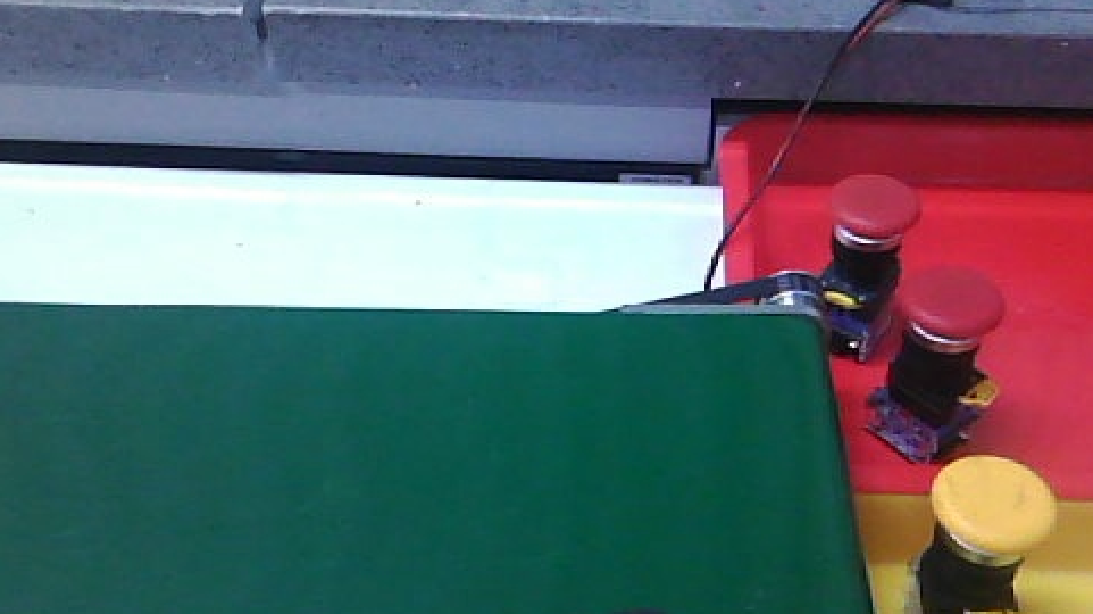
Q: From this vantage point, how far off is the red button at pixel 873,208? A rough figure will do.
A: Roughly 46 centimetres.
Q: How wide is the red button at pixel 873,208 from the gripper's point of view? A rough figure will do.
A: Looks like 3 centimetres.
